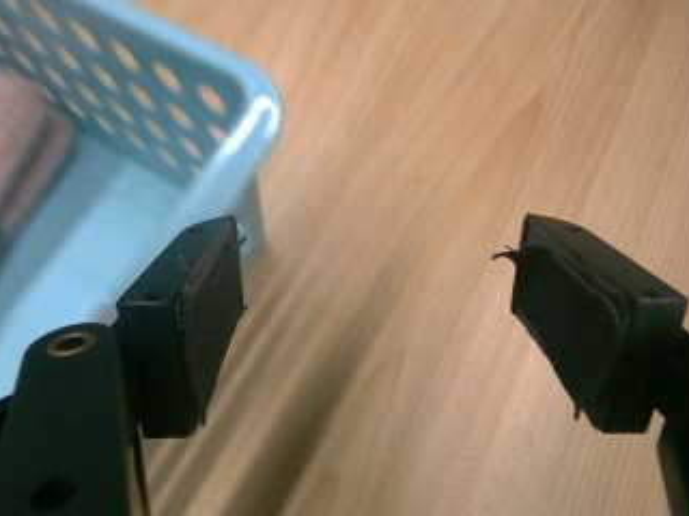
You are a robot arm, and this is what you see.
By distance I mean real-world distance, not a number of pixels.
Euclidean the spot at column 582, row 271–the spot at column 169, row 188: 16cm
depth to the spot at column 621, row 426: 8cm
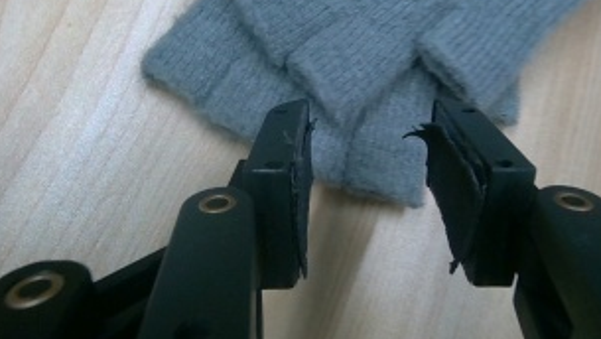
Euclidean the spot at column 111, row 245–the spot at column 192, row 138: 4cm
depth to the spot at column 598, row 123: 15cm
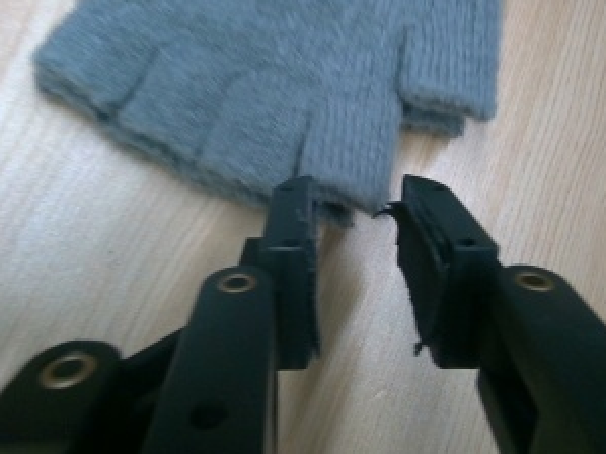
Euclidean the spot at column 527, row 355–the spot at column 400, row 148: 8cm
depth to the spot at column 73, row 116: 12cm
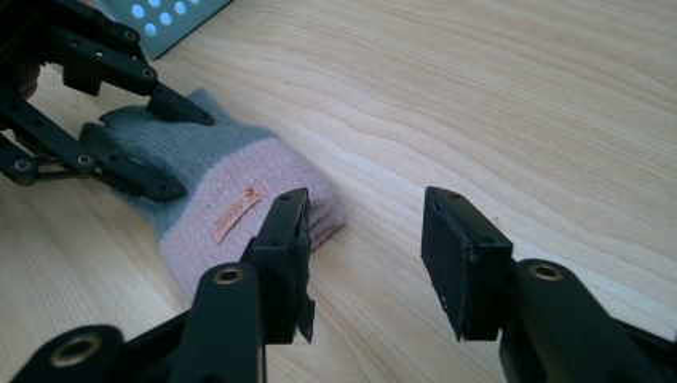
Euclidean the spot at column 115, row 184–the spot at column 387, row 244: 15cm
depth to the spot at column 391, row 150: 21cm
